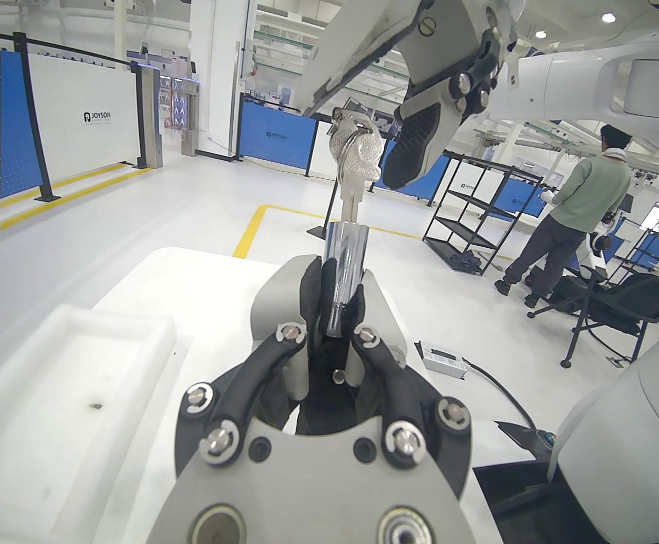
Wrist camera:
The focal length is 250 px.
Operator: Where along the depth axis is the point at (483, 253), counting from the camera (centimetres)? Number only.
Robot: 326.4
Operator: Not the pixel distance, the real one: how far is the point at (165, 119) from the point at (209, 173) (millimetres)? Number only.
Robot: 1562
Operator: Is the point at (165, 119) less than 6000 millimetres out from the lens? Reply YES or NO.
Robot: YES.
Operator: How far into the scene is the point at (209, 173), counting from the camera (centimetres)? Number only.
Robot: 367.1
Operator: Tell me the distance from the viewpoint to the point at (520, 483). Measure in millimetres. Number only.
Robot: 585
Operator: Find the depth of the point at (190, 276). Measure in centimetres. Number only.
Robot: 53.2
